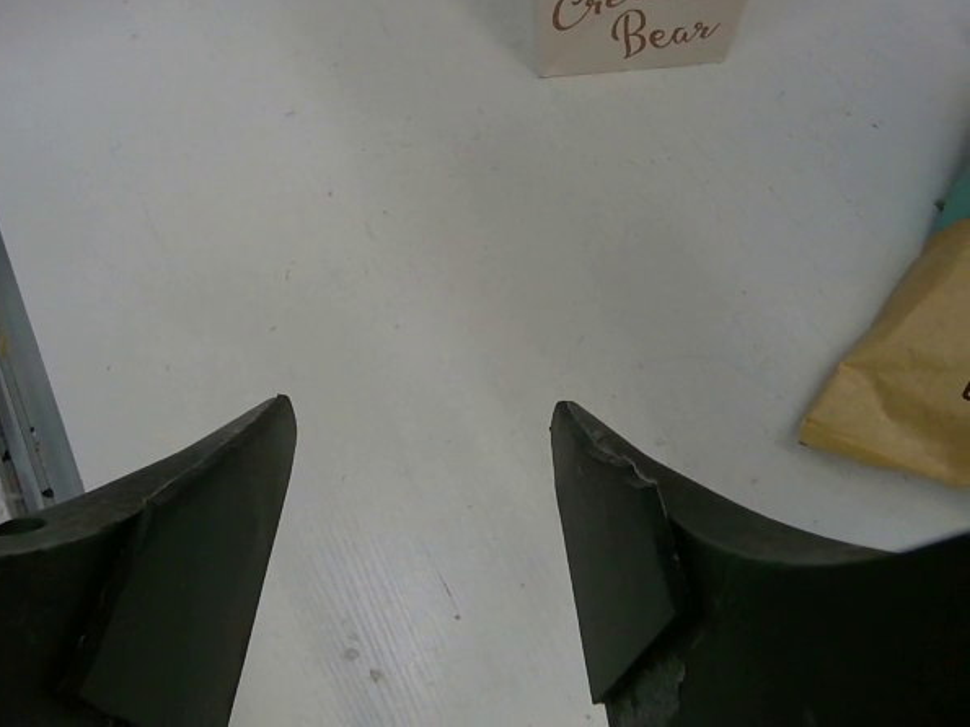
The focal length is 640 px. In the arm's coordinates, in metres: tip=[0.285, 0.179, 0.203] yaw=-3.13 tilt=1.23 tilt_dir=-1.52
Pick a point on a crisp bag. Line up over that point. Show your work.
Crisp bag: pixel (892, 408)
Where the gripper would land: (477, 498)
Gap right in the picture: about 0.192 m
Gap up in the picture: about 0.036 m
Picture right, in the arm's axes = (cos(yaw), sin(yaw)) = (cos(-3.13), sin(-3.13)) = (-1.000, -0.012)
Picture up, in the arm's axes = (-sin(yaw), cos(yaw)) = (0.012, -1.000)
Move = gap right * picture right + gap up * picture up = 0.192 * (-1.000, -0.012) + 0.036 * (0.012, -1.000) = (-0.192, -0.038) m
Target = tip + move = (0.285, 0.179) + (-0.192, -0.038) = (0.093, 0.141) m
Distance to move = sqrt((-0.192)^2 + (-0.038)^2) = 0.196 m
Lined up before moving (within 0.02 m)? 0.196 >= 0.02, so no
